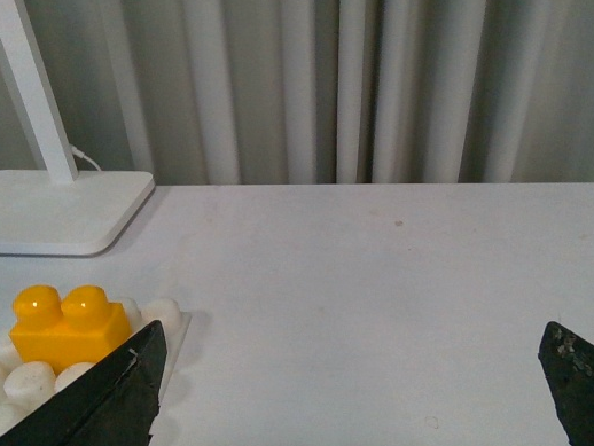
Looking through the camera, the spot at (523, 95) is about 49.6 centimeters away.
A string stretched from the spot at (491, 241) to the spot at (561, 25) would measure 24.7 centimeters.
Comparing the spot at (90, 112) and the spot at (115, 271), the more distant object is the spot at (90, 112).
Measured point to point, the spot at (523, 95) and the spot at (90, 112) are 51.7 centimeters apart.
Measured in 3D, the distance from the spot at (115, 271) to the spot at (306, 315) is 18.7 centimeters.
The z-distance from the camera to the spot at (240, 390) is 29.4 centimeters.
